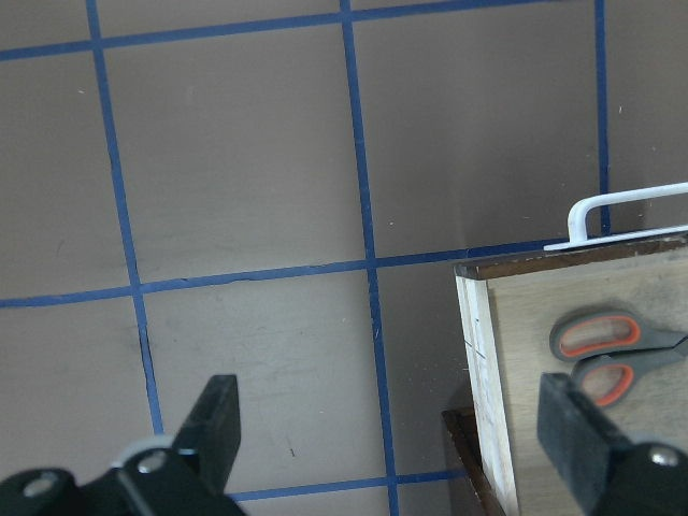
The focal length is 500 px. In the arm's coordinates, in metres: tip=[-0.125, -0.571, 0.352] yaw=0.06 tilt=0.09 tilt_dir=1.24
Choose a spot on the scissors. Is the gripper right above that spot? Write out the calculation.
Scissors: at (615, 348)
Where the gripper would land: (360, 252)
Error right in the picture ≈ 0.195 m
Error up in the picture ≈ -0.065 m
Picture right, in the arm's axes = (cos(yaw), sin(yaw)) = (cos(0.06), sin(0.06)) = (0.998, 0.060)
Picture up, in the arm's axes = (-sin(yaw), cos(yaw)) = (-0.060, 0.998)
Move = error right * picture right + error up * picture up = 0.195 * (0.998, 0.060) + (-0.065) * (-0.060, 0.998) = (0.199, -0.053) m
New position = tip + move = (-0.125, -0.571) + (0.199, -0.053) = (0.074, -0.624) m
Distance to move = sqrt(0.199^2 + (-0.053)^2) = 0.206 m
Lined up (within 0.02 m)? 0.206 >= 0.02, so no
